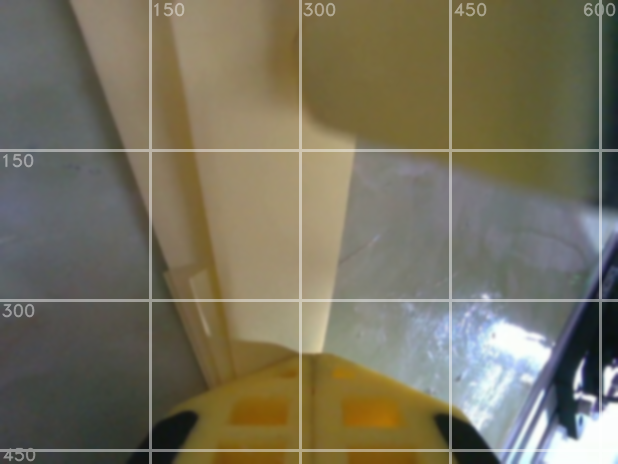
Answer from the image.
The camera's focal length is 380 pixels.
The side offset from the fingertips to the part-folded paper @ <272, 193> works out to 0.9 cm left.
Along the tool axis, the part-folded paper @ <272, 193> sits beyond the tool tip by 0.7 cm.
